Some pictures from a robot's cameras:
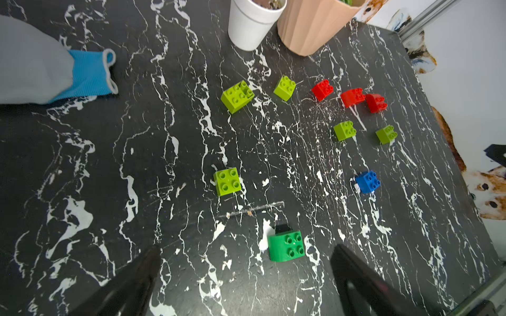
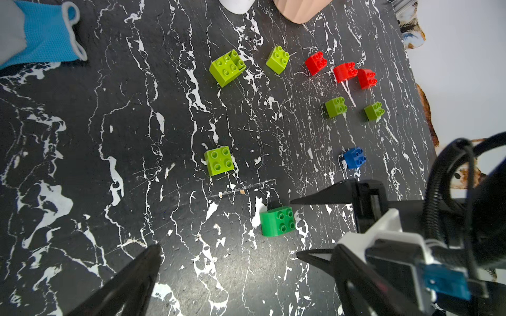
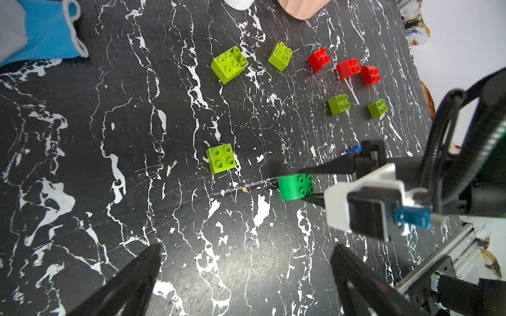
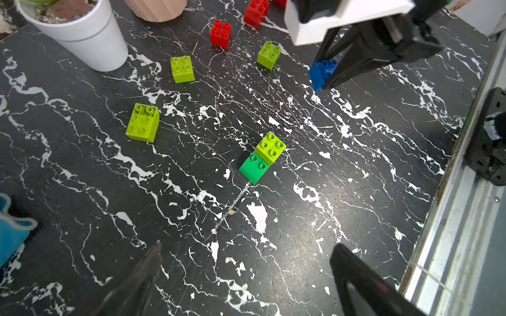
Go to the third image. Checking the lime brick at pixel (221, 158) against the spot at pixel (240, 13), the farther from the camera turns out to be the spot at pixel (240, 13).
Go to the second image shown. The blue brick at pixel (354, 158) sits 351 millimeters from the camera.
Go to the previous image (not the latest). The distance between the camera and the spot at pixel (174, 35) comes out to 254 millimeters.
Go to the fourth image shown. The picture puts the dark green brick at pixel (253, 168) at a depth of 257 millimeters.
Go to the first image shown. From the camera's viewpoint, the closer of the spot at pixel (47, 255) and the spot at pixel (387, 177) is the spot at pixel (47, 255).
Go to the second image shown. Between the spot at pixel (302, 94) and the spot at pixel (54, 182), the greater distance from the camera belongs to the spot at pixel (302, 94).
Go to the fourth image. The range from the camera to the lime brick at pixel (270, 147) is 246 millimeters.
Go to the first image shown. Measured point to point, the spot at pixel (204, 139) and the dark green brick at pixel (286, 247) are 190 millimeters apart.
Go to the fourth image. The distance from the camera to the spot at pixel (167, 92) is 291 millimeters.
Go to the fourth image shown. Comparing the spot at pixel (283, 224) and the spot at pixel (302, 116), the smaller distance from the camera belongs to the spot at pixel (283, 224).
